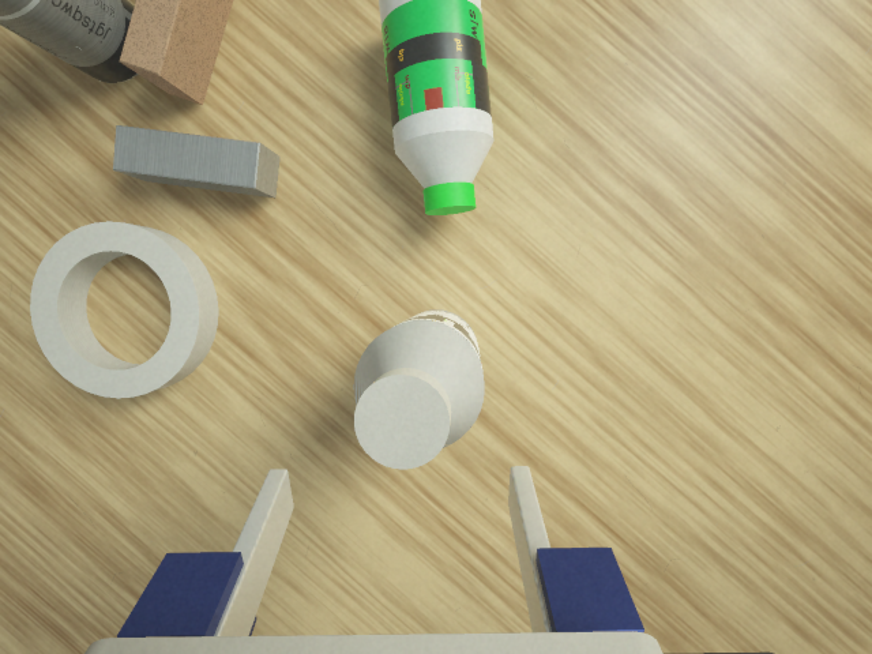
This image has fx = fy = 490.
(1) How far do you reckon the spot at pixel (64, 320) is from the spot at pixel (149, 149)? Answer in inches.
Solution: 5.0
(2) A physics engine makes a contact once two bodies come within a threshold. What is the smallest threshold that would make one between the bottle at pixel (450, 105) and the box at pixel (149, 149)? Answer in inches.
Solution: 3.1
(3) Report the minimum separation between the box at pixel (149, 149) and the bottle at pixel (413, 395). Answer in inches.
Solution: 4.7
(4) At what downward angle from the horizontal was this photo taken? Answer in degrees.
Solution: 84
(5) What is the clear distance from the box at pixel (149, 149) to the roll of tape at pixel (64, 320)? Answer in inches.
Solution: 1.2
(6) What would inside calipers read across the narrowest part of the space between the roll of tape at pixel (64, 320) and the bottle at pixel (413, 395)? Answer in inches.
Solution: 4.8
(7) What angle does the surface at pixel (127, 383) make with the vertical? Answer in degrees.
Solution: 90
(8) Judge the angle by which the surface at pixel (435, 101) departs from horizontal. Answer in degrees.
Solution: 3
